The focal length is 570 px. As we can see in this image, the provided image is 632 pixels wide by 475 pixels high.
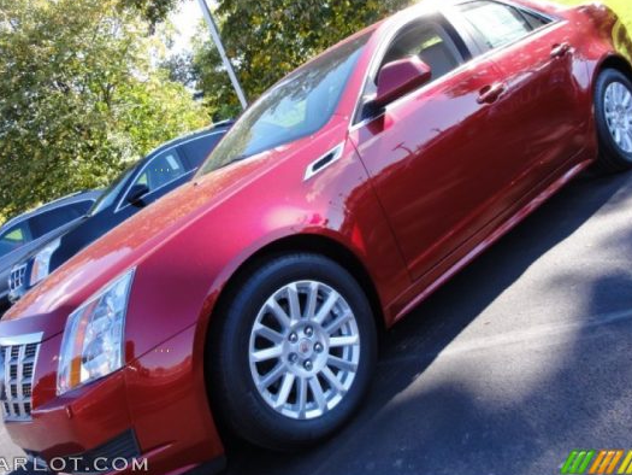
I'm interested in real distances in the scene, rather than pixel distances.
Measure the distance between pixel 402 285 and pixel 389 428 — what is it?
2.31ft

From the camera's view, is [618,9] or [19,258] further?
[618,9]

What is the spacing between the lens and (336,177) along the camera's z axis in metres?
2.73

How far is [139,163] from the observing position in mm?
7515

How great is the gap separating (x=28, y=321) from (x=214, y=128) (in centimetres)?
625

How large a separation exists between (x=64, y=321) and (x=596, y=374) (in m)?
2.14

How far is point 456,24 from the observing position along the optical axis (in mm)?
3573

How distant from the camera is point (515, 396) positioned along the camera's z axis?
2385mm

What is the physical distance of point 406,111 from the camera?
120 inches

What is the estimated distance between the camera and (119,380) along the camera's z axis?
6.90 ft

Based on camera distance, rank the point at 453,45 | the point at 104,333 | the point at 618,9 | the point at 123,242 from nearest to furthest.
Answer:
the point at 104,333, the point at 123,242, the point at 453,45, the point at 618,9

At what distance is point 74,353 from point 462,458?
1510mm

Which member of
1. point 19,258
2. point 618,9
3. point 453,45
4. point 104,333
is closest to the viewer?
point 104,333

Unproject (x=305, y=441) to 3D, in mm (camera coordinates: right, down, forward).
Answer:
(-46, 854, 2434)

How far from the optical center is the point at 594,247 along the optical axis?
3.45m

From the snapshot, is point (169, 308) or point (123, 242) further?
point (123, 242)

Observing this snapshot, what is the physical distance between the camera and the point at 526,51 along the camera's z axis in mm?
3740

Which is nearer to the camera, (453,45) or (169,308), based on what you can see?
(169,308)

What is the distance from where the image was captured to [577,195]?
4429 mm

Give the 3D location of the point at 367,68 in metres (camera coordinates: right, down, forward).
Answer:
(0.28, -0.93, 3.11)

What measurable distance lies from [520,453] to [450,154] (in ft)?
5.26

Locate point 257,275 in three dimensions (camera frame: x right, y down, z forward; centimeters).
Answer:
(-25, 16, 239)

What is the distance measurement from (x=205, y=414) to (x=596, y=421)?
4.71ft
